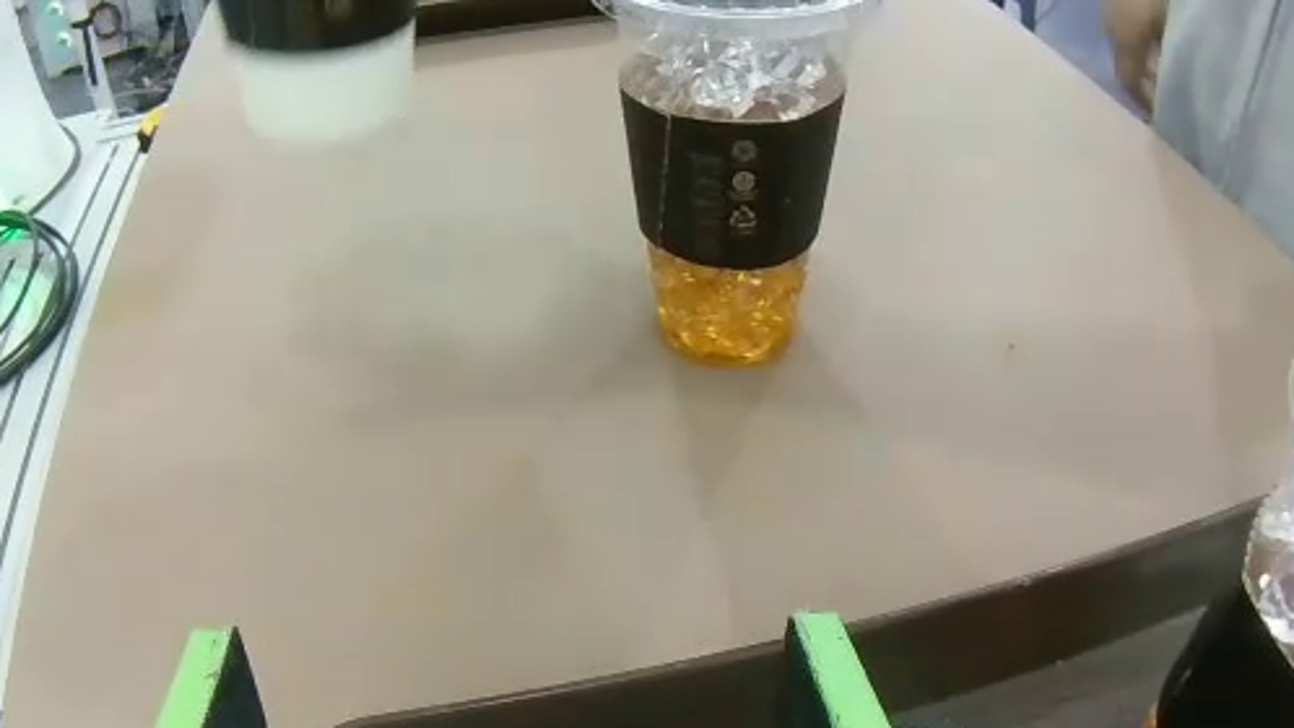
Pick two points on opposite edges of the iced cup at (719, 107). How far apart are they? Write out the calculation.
True span ≈ 7.2 cm
Edges: (619, 82), (836, 137)
Apparent span = √((836 - 619)² + (137 - 82)²) = 224 px
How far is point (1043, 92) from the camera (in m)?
0.536
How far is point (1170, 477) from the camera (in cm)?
30.9
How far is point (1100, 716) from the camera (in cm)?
23.9
